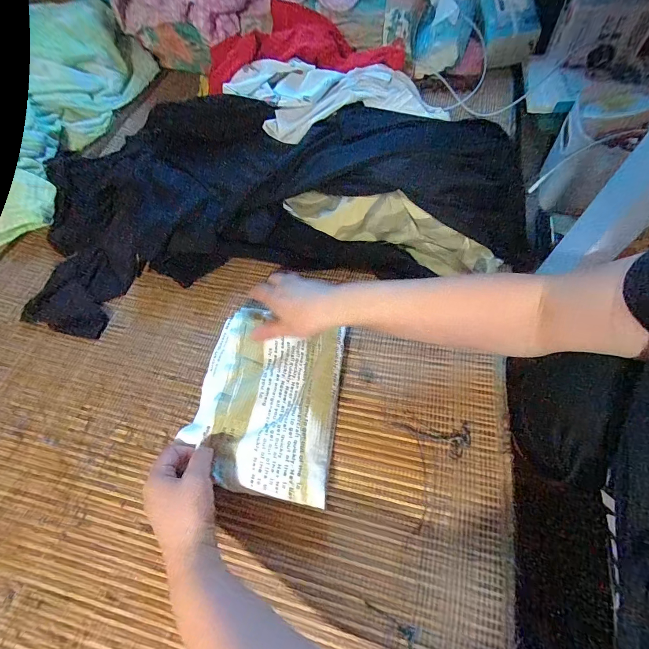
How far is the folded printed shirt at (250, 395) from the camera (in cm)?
37.3
